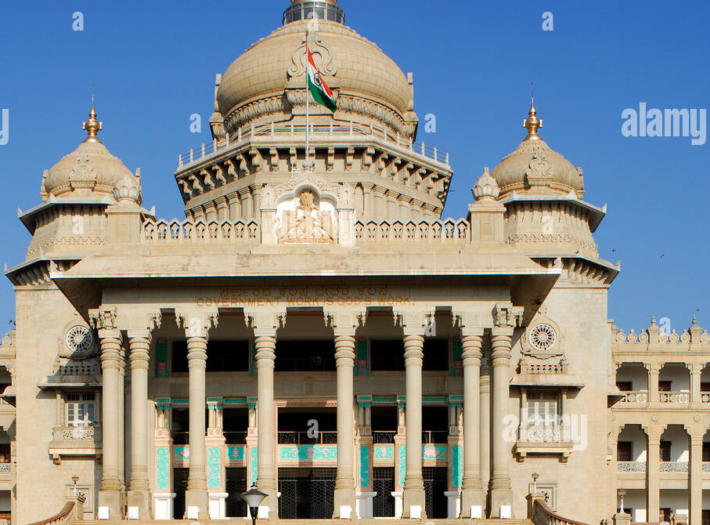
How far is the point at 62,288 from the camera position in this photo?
150 ft

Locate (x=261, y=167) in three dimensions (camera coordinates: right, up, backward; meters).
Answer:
(-4.46, 4.55, -59.76)

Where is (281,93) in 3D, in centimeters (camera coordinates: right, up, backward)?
(-370, 849, -6285)

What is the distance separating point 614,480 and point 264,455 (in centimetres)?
2547

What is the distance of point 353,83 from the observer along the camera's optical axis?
208ft

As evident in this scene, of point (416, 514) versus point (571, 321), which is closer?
point (416, 514)

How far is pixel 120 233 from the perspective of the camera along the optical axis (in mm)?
46208

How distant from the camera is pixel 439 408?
169ft

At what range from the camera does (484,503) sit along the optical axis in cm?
4430

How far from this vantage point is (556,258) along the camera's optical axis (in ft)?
194

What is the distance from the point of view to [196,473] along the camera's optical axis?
145 feet

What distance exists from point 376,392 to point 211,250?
387 inches

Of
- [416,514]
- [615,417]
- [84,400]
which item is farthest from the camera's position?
[615,417]

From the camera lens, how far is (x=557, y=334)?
59818 mm

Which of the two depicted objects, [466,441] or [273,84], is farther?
[273,84]

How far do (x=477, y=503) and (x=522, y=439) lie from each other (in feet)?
45.0

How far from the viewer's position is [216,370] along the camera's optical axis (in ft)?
168

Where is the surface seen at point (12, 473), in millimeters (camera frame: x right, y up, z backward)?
(-19490, -12023, -70710)

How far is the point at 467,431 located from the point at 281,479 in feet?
30.3

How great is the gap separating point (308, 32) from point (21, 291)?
19.2 m

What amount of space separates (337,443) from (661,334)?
109ft

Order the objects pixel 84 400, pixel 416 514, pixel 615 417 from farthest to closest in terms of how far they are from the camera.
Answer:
pixel 615 417 > pixel 84 400 > pixel 416 514

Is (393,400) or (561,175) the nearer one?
(393,400)
